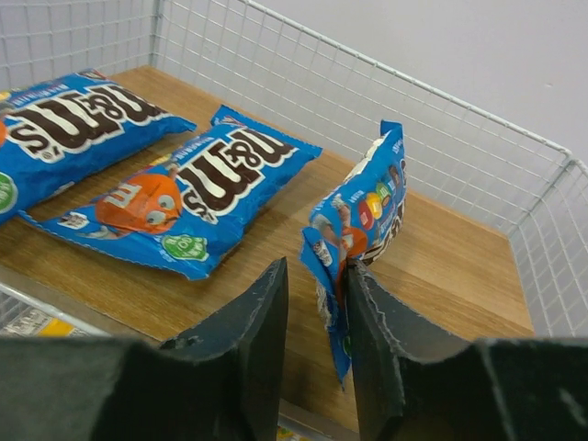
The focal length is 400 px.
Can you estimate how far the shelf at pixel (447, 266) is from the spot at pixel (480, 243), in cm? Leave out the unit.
5.1
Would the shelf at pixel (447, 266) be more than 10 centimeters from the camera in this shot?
Yep
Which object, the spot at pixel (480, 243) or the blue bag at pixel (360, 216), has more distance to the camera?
spot at pixel (480, 243)
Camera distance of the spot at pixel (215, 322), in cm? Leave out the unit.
8.9
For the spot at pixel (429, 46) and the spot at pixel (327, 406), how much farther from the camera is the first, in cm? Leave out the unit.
17.4
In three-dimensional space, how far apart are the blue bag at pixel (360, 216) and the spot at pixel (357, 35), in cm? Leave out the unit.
25.9
